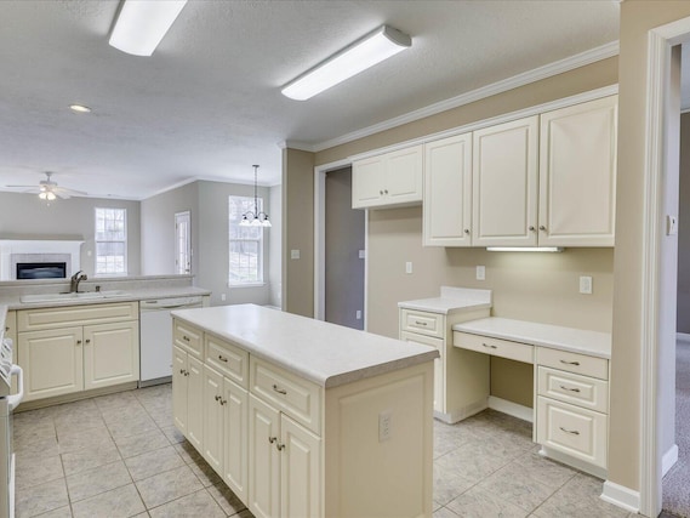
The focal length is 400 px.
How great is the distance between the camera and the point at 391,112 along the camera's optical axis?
3772 millimetres

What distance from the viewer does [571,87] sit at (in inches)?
110

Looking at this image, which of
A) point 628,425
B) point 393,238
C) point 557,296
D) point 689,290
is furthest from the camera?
point 689,290

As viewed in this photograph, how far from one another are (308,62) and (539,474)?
9.83 ft

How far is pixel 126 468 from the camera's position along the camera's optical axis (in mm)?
2379

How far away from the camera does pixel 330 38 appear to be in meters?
2.42

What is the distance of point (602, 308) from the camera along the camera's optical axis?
8.87 feet

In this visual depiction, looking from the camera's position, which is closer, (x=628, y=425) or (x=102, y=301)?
(x=628, y=425)

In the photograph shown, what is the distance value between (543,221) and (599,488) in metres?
1.59

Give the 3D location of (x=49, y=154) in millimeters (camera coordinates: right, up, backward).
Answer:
(-4097, 1443, -5338)

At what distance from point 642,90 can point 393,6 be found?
1.31m

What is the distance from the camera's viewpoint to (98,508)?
79.0 inches

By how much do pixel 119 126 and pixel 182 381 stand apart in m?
3.04

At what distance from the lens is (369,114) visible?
151 inches

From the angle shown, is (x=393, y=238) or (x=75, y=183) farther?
(x=75, y=183)

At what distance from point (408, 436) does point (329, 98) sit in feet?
9.16

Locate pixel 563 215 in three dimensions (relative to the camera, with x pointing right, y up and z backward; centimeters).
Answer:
(139, 28, -260)

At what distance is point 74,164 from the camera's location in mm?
5968

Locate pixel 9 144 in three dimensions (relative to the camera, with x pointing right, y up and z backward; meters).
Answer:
(-4.21, 1.43, -4.81)

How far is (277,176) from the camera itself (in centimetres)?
729

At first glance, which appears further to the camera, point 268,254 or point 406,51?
point 268,254

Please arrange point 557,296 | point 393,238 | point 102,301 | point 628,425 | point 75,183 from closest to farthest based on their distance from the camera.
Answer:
point 628,425, point 557,296, point 102,301, point 393,238, point 75,183

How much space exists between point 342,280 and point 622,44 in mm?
3789
